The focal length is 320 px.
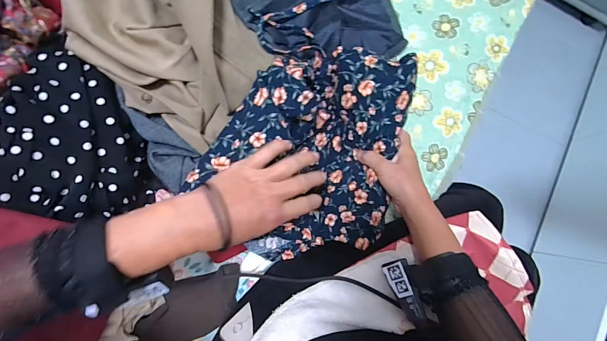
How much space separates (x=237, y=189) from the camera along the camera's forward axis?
0.937ft

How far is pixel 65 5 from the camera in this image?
1.182 feet

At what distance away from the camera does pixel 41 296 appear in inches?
8.16

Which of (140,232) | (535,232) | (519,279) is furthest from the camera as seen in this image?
(535,232)

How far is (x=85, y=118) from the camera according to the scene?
36.4 centimetres

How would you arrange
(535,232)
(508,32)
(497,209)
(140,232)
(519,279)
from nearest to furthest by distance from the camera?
(140,232) < (519,279) < (497,209) < (508,32) < (535,232)

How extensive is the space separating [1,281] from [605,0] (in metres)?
1.514

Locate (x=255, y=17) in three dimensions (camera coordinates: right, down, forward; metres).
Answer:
(-0.064, -0.203, 0.423)

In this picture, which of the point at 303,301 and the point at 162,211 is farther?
the point at 303,301

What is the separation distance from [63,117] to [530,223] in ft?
3.964

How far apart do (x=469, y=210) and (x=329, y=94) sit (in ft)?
0.841

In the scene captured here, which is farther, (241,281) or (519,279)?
(241,281)

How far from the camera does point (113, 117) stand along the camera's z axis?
0.384 meters

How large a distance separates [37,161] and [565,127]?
1.350 m

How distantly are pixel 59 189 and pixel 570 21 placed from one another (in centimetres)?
152.1

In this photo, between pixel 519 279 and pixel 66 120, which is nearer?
pixel 66 120

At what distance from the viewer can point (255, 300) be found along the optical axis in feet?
1.322

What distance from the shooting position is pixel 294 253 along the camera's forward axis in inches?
16.93

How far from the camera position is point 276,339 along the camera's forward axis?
332 mm

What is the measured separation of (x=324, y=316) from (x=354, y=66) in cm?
30.7

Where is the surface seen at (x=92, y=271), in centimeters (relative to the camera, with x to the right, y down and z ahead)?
(-14.5, 7.0, 21.9)

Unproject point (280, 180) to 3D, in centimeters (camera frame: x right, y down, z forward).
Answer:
(-2.2, 0.9, 30.7)

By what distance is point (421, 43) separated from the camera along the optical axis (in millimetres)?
528
